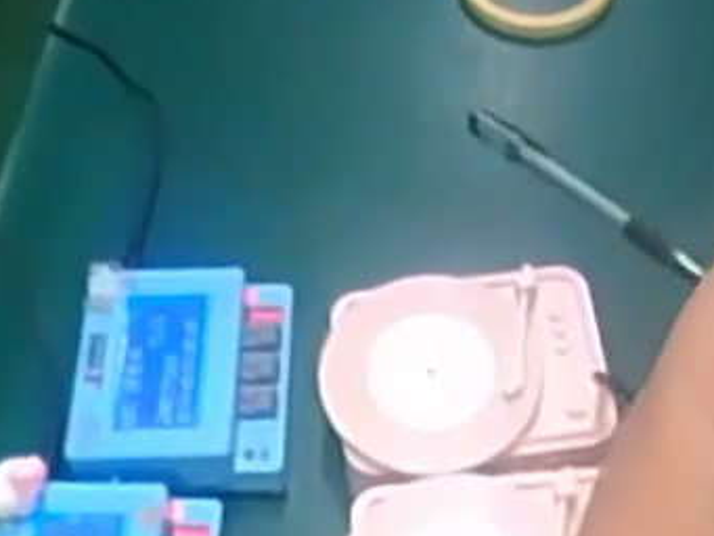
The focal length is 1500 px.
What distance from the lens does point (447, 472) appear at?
678 millimetres

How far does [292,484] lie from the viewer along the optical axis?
0.724 meters

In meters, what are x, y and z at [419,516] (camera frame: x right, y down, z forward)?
(0.028, 0.109, 0.668)

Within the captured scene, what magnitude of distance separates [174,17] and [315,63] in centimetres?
11.2

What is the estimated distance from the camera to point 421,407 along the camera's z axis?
0.697m

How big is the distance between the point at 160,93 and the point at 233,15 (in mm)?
73

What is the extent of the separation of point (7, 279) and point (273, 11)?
0.900ft

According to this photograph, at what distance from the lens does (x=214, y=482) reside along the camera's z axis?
0.717 metres

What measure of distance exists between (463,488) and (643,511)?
256mm

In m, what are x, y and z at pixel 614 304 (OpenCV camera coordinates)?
(0.195, 0.028, 1.129)

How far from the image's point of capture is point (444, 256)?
1073 mm

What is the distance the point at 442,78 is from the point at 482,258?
140 millimetres

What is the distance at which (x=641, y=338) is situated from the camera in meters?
1.119

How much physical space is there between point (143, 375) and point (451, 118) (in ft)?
1.288

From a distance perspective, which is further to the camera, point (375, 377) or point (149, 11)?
point (149, 11)

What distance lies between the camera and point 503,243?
1.088 metres

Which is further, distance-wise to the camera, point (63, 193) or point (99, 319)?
point (63, 193)

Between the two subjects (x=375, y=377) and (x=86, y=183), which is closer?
(x=375, y=377)

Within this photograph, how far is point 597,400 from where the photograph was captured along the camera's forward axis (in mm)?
701

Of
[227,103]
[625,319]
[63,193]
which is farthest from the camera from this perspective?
[625,319]

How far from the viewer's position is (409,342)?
28.10 inches

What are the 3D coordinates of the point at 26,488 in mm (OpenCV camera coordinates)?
(-142, 95, 660)

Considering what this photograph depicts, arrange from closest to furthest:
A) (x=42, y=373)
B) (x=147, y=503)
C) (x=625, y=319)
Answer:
(x=147, y=503), (x=42, y=373), (x=625, y=319)
